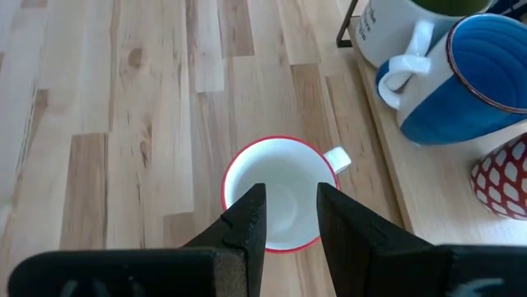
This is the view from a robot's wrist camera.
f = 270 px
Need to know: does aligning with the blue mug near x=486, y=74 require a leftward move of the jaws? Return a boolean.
False
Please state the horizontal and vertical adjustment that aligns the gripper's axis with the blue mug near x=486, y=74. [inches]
Right by 7.0 inches; up by 1.4 inches.
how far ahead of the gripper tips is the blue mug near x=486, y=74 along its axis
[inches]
Roughly 5.7 inches.
